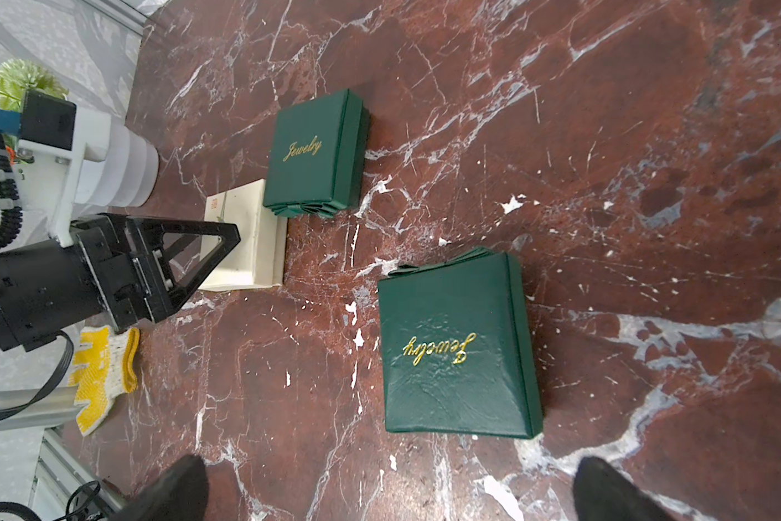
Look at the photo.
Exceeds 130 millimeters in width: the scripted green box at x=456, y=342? no
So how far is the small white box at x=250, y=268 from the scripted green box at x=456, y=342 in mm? 199 millimeters
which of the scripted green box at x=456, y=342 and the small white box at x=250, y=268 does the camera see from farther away the small white box
